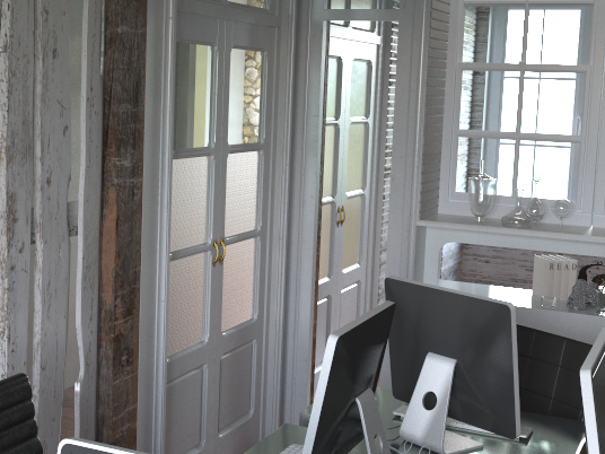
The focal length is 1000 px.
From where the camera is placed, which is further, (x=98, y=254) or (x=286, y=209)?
(x=286, y=209)

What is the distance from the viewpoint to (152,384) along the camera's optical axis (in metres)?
3.84

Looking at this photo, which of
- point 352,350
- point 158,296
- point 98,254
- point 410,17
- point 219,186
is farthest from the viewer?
point 410,17

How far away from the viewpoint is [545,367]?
384 centimetres

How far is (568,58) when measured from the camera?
475 centimetres

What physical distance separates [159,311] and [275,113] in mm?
1355

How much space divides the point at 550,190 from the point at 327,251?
137cm

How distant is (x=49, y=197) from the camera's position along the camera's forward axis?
318cm

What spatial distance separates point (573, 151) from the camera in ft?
15.7

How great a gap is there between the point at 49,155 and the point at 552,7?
2.67 metres

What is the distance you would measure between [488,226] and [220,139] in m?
1.30

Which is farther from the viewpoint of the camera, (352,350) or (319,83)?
(319,83)

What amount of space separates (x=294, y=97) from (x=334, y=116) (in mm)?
752

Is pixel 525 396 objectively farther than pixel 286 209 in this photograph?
No

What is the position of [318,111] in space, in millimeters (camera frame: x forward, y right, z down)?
(4865, 78, -564)

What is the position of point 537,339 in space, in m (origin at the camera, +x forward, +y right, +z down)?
(3.89, 0.90, 0.43)

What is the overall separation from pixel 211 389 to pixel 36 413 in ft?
4.19

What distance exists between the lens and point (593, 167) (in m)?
4.74

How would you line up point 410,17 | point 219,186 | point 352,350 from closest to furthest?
point 352,350
point 219,186
point 410,17

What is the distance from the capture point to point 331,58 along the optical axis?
215 inches

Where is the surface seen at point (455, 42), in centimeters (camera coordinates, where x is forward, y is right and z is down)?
(491, 74, -90)

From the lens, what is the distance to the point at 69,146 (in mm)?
3261

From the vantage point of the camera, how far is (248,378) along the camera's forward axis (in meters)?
4.82
